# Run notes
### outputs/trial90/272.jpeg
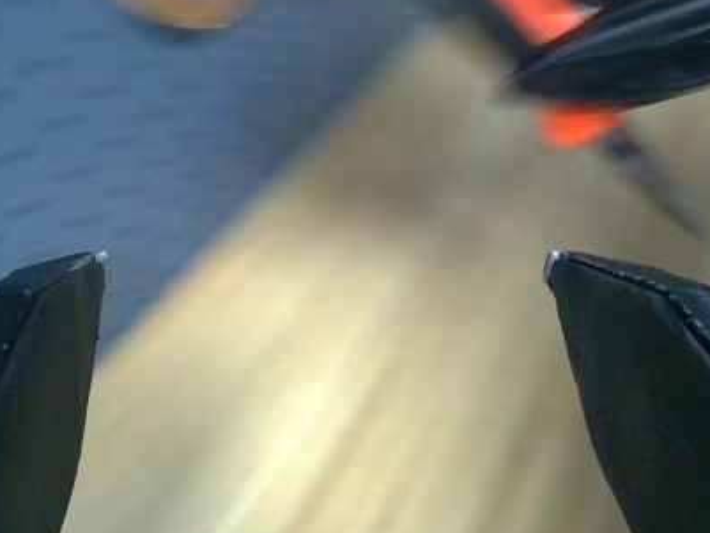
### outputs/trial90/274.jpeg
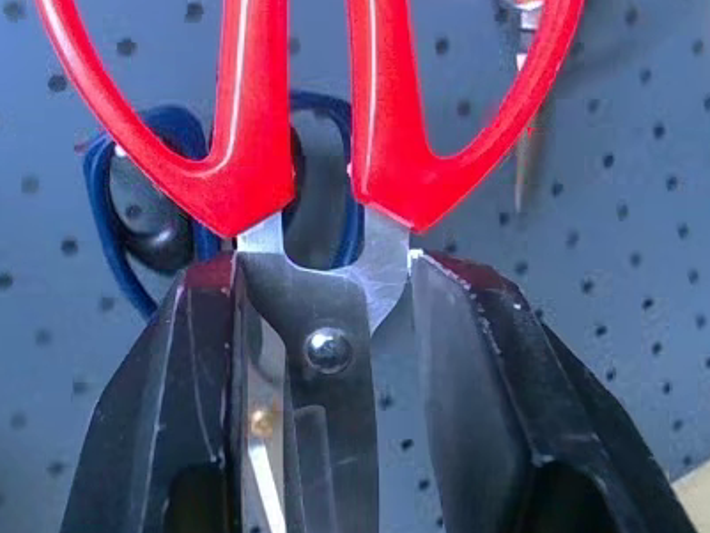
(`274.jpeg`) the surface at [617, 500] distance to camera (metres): 0.069
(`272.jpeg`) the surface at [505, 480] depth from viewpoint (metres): 0.306
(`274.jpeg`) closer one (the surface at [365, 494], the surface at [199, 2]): surface at [365, 494]
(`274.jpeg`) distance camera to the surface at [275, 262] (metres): 0.102
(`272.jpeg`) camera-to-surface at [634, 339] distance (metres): 0.089
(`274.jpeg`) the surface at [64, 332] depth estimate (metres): 0.234
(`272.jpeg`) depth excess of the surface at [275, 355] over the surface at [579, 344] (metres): 0.234
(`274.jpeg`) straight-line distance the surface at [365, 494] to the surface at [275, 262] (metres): 0.038
